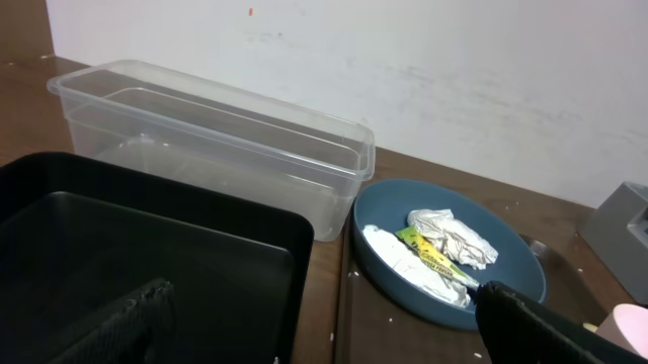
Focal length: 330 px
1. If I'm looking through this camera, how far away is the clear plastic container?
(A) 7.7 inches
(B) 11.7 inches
B
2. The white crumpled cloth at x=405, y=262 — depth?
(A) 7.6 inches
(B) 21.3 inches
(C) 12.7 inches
C
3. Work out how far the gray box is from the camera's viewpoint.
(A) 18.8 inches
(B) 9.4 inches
A
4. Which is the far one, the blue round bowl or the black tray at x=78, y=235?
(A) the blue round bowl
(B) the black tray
A
